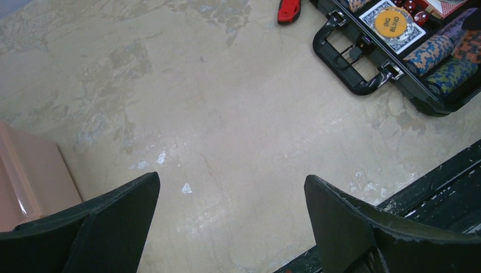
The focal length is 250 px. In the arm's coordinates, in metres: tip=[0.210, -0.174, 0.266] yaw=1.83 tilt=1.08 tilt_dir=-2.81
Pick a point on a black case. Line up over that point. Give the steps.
Black case: pixel (436, 106)
Where the gripper would land: (256, 189)
Error right in the image ≈ 0.265 m
Error up in the image ≈ 0.119 m
Image right, in the arm's axes = (cos(yaw), sin(yaw)) = (cos(1.83), sin(1.83)) = (-0.256, 0.967)
Image up, in the arm's axes = (-sin(yaw), cos(yaw)) = (-0.967, -0.256)
Move = error right × image right + error up × image up = 0.265 × (-0.256, 0.967) + 0.119 × (-0.967, -0.256) = (-0.183, 0.226) m
New position = tip + move = (0.210, -0.174) + (-0.183, 0.226) = (0.027, 0.052) m
Length of the move = √((-0.183)² + 0.226²) = 0.291 m
Lined up before moving (within 0.02 m)? 0.291 ≥ 0.02, so no
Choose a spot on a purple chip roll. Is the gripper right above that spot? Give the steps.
Purple chip roll: pixel (451, 30)
Where the gripper would land: (256, 189)
Error right in the image ≈ 0.302 m
Error up in the image ≈ 0.237 m
Image right, in the arm's axes = (cos(yaw), sin(yaw)) = (cos(1.83), sin(1.83)) = (-0.256, 0.967)
Image up, in the arm's axes = (-sin(yaw), cos(yaw)) = (-0.967, -0.256)
Move = error right × image right + error up × image up = 0.302 × (-0.256, 0.967) + 0.237 × (-0.967, -0.256) = (-0.306, 0.231) m
New position = tip + move = (0.210, -0.174) + (-0.306, 0.231) = (-0.096, 0.057) m
Length of the move = √((-0.306)² + 0.231²) = 0.383 m
Lined up (within 0.02 m)? 0.383 ≥ 0.02, so no
